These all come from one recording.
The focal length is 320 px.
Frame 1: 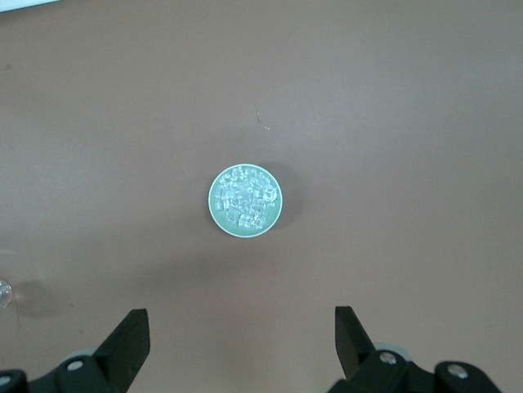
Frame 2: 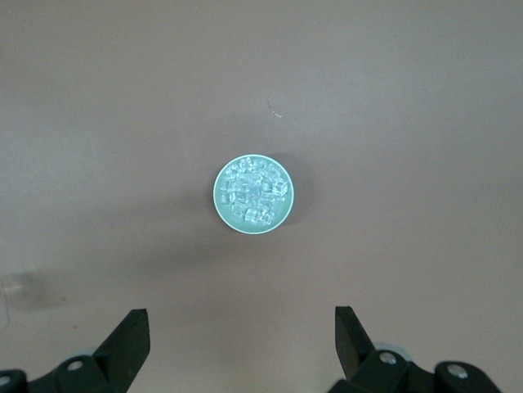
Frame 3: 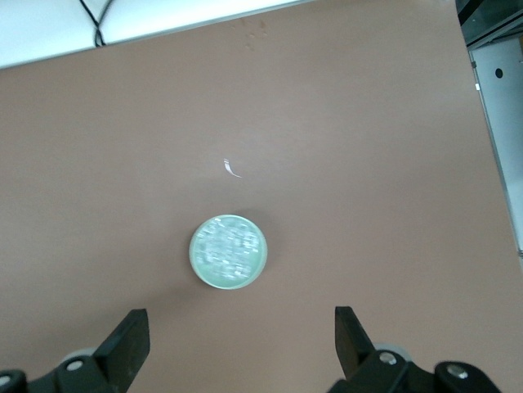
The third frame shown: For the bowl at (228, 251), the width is 0.142 m.
